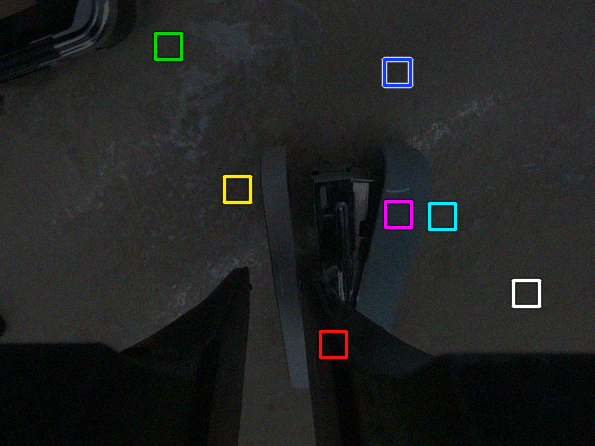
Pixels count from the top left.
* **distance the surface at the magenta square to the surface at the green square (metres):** 0.095
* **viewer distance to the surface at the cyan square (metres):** 0.165
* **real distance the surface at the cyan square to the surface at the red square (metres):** 0.102
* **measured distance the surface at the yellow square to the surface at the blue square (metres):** 0.072
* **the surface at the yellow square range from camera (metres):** 0.160
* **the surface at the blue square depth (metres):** 0.140
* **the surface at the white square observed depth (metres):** 0.181
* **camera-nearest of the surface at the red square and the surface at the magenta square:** surface at the red square
